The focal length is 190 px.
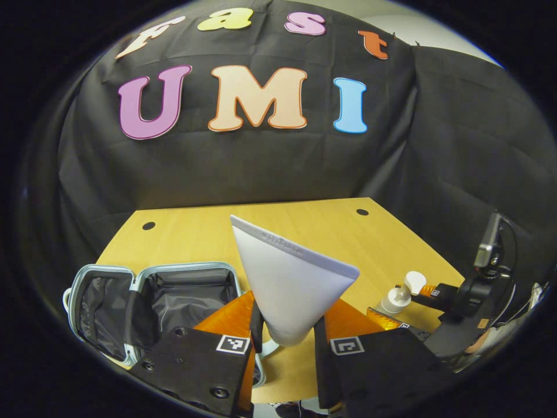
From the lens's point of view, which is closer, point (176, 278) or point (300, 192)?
point (176, 278)

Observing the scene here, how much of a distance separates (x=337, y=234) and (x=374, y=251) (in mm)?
141

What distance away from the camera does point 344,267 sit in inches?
2.57

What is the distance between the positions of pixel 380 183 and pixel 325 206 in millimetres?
361

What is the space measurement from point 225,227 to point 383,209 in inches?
27.56

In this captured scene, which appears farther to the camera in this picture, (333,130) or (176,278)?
(333,130)

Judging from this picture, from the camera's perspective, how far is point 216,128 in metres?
0.590

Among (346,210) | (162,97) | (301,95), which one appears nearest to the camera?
(162,97)

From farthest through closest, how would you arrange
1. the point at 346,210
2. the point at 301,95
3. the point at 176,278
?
the point at 346,210 > the point at 301,95 > the point at 176,278

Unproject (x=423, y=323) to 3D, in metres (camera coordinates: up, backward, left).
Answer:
(-0.304, -0.246, -0.330)

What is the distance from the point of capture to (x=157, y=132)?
52.8 centimetres

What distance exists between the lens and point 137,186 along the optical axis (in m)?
0.643

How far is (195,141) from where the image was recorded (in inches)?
23.59

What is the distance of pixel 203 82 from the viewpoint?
472mm

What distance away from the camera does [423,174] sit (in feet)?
2.523

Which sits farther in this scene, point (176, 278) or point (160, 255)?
point (160, 255)

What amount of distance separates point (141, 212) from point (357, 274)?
0.903m

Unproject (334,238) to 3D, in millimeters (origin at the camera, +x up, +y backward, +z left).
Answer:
(-110, -574, -181)

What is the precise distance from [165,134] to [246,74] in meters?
0.383

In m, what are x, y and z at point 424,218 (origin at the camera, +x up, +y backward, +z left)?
(-0.059, -0.813, -0.822)

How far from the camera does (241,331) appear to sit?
0.077 m

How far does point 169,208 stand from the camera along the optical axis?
745 millimetres

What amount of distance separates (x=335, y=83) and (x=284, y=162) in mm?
459
